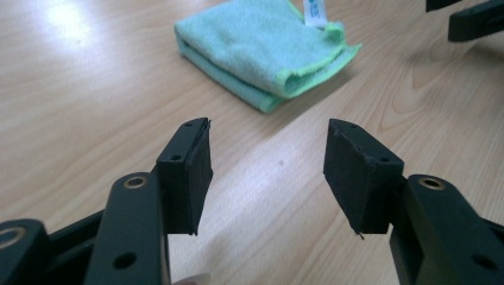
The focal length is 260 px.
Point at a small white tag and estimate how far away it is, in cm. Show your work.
Position in the image: (315, 17)
Edges: (304, 14), (326, 14)
Size in pixels = 326 - 304 = 22 px
Real size ≈ 2.0 cm
Depth = focal length · real size / size in pixels = 260 · 2.0 / 22 = 23.6 cm
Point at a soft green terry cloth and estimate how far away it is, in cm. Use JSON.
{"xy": [270, 56], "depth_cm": 19.6}
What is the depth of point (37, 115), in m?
0.181
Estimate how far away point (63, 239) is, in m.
0.063
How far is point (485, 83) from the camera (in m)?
0.237
